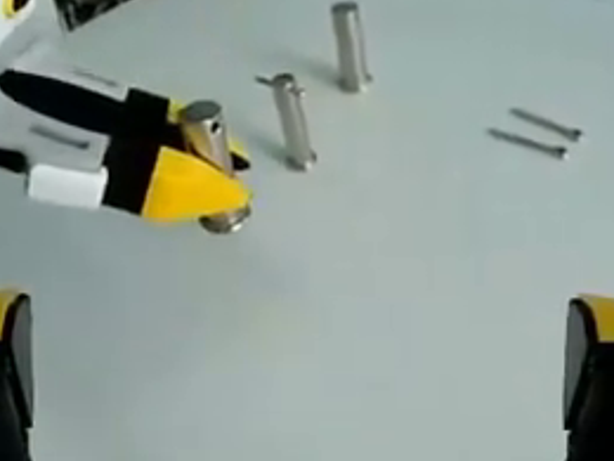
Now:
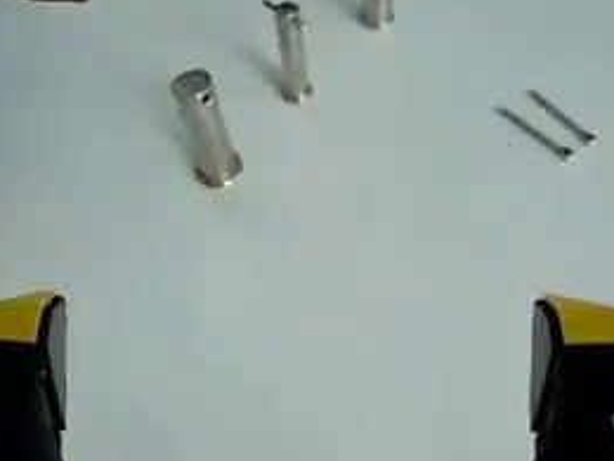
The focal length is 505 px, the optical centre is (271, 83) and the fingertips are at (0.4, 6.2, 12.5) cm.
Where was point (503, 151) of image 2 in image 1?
[500, 165]
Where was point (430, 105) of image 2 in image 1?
[426, 143]
